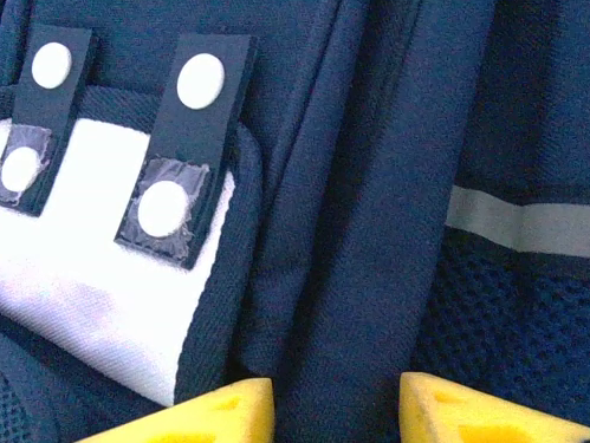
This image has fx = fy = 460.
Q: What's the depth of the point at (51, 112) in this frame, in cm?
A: 14.2 cm, roughly.
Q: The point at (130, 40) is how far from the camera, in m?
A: The camera is 0.135 m from the point at (130, 40).
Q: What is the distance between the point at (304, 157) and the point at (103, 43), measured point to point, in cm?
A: Looks like 8.2 cm.
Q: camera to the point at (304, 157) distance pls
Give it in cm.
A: The camera is 10.0 cm from the point at (304, 157).
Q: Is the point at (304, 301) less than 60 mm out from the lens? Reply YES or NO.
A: NO
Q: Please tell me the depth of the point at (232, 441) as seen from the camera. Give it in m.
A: About 0.067 m from the camera.
